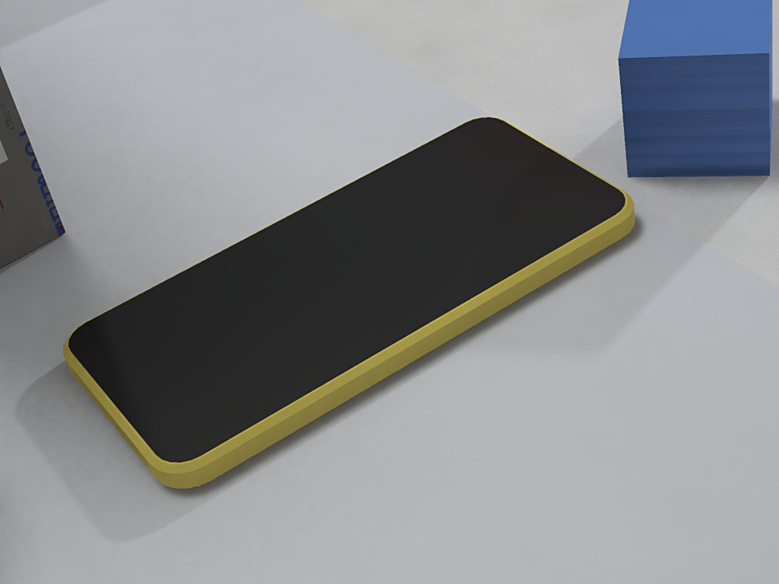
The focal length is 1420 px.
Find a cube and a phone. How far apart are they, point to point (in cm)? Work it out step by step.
Cube: pixel (697, 87), depth ≈ 36.9 cm
Phone: pixel (339, 296), depth ≈ 35.9 cm
Offset in the image plane ≈ 10.8 cm
Depth offset = 36.9 - 35.9 = 1.0 cm
Total distance = sqrt(offset in the image plane^2 + depth offset^2) = sqrt(10.8^2 + 1.0^2) = 10.8 cm
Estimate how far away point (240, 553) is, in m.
0.309
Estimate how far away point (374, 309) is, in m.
0.353
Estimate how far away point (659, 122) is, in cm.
37.9
